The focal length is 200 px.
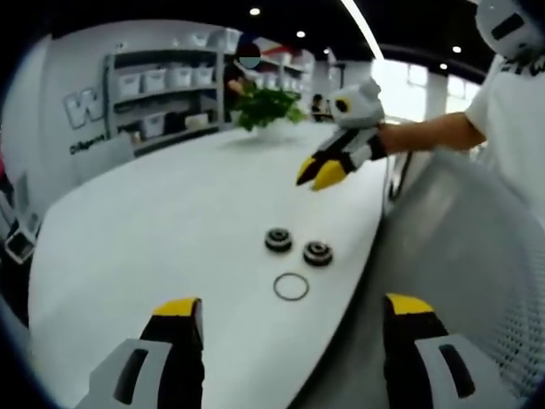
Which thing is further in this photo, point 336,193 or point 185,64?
point 185,64

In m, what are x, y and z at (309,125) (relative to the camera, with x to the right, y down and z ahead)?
(0.318, -0.698, 1.599)

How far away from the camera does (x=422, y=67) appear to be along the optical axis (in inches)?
107.99

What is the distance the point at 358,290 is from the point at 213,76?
280.4 cm

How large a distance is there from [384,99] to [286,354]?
5.150 meters

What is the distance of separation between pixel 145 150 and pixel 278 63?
2.560 meters

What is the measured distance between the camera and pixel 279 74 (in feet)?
9.781

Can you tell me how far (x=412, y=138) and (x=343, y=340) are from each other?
12.85 inches

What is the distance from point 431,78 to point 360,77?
1863 millimetres

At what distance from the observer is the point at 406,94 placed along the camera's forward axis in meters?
3.300

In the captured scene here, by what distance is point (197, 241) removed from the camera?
1.054 feet

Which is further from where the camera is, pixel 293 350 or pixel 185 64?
pixel 185 64

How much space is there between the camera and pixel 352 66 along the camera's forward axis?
147.35 inches

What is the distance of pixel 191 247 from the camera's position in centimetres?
30.6

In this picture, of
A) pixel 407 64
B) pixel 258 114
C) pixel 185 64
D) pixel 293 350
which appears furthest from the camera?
pixel 407 64

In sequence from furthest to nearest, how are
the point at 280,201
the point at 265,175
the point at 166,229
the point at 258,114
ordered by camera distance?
the point at 258,114 > the point at 265,175 > the point at 280,201 > the point at 166,229

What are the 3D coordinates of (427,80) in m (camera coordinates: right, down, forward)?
(3.551, -2.991, 2.832)

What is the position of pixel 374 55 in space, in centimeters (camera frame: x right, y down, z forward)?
(240.0, -370.4, 330.1)

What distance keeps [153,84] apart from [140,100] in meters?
0.366

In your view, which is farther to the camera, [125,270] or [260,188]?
[260,188]

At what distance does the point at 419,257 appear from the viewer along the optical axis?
0.626ft

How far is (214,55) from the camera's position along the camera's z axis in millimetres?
1988

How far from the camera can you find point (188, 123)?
2.222m
